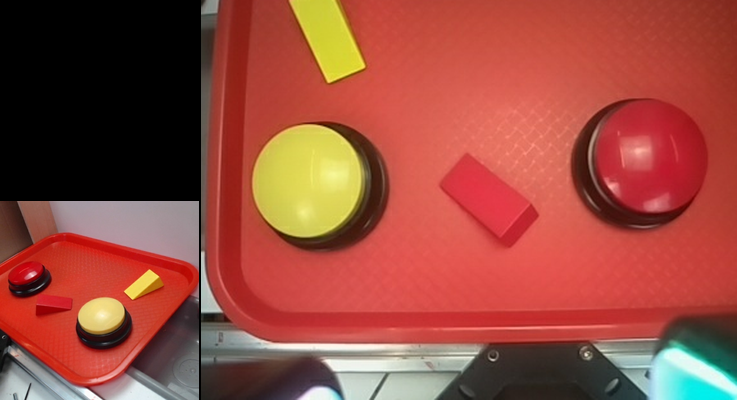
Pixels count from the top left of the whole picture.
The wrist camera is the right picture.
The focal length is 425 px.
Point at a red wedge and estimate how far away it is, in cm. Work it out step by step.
Position in the image: (488, 200)
Endpoints: (452, 166), (525, 231)
Span in pixels = sqrt((525 - 452)^2 + (231 - 166)^2) = 98 px
Real span ≈ 6.5 cm
Distance from the camera = focal length * real span / span in pixels = 425 * 6.5 / 98 = 28.2 cm
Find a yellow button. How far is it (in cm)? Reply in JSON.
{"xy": [312, 181], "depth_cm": 24.8}
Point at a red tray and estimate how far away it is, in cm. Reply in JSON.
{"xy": [501, 302], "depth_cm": 28.3}
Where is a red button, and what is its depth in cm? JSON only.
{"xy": [643, 159], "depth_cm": 25.5}
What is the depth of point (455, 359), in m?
0.279
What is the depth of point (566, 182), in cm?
28.7
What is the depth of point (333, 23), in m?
0.282
